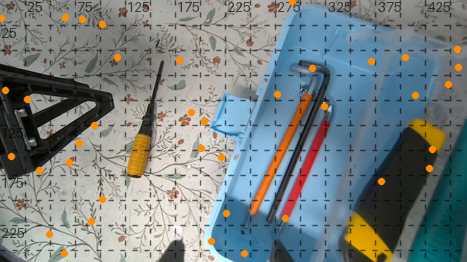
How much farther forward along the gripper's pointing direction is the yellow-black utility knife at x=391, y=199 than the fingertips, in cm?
I'd say 7.4 centimeters.
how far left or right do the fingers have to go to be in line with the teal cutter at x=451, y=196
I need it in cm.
Just about 19.0 centimeters to the right.
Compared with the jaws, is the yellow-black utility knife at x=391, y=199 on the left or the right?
Right, that's it.
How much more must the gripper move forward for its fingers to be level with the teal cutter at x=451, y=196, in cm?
Looks like 7.3 centimeters.
